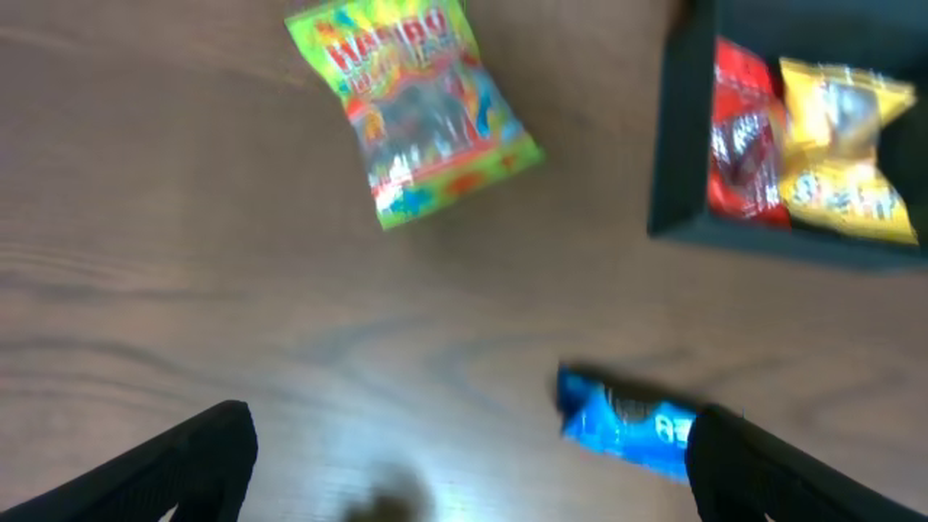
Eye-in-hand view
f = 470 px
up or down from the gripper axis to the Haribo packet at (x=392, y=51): up
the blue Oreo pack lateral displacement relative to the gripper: 4.6 inches to the right
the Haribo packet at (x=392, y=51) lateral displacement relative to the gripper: 2.3 inches to the left
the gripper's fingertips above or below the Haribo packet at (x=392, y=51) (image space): below
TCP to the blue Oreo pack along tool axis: 7.0 inches
